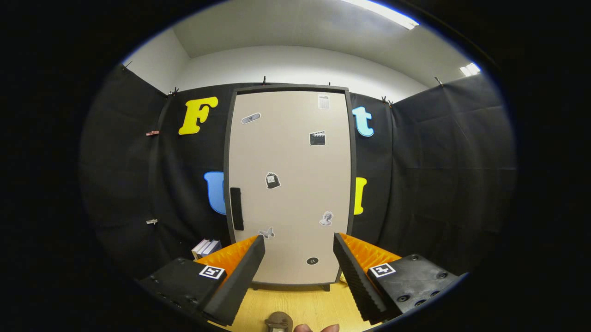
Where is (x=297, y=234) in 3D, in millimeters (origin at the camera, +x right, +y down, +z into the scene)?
(-3, 217, 419)

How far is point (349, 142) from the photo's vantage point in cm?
41.1

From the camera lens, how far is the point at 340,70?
997mm

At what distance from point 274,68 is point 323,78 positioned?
41.3 centimetres

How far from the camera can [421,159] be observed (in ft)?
2.49

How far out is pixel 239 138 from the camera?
1.368ft

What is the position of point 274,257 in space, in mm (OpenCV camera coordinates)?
(-82, 325, 424)

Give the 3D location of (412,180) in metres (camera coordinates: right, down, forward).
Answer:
(0.790, 0.068, 0.833)

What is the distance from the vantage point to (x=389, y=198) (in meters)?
0.99

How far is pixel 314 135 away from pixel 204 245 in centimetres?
69.1

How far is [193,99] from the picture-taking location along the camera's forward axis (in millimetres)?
836

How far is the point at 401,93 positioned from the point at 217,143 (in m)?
1.70

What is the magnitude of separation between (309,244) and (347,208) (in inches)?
6.91

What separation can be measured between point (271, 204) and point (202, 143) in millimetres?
769

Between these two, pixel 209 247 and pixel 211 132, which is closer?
pixel 209 247

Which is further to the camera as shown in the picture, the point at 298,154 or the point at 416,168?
the point at 416,168

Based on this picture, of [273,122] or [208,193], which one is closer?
[273,122]

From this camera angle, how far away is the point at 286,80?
953 millimetres

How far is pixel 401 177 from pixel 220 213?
4.139 ft

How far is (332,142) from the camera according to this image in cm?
41.3

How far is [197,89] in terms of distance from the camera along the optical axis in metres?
0.84
